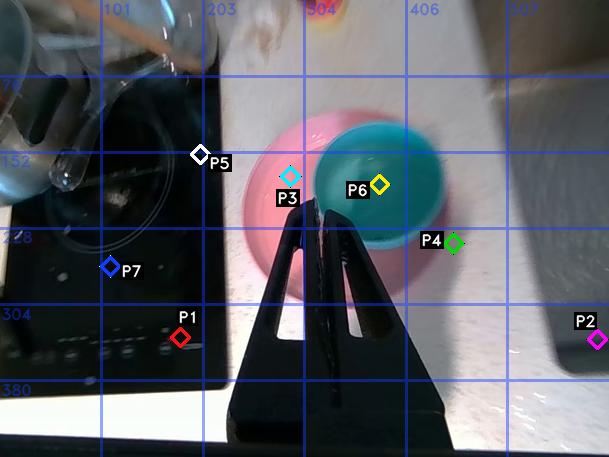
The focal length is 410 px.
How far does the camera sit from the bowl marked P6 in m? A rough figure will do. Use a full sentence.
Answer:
The range from the camera to the bowl marked P6 is 0.40 m.
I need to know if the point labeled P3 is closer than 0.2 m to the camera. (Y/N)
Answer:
N
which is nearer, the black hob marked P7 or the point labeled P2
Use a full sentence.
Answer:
Between the point labeled P2 and the black hob marked P7, the nearer to the camera turns out to be the point labeled P2.
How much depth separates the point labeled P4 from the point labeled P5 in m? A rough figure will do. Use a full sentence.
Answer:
The front-to-back separation from the point labeled P4 back to the point labeled P5 is 0.09 m.
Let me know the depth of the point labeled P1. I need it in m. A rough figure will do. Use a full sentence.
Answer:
The point labeled P1 appears at a camera distance of 0.42 m.
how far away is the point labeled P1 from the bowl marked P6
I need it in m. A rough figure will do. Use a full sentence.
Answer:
The distance from the bowl marked P6 to the point labeled P1 is 0.25 m.
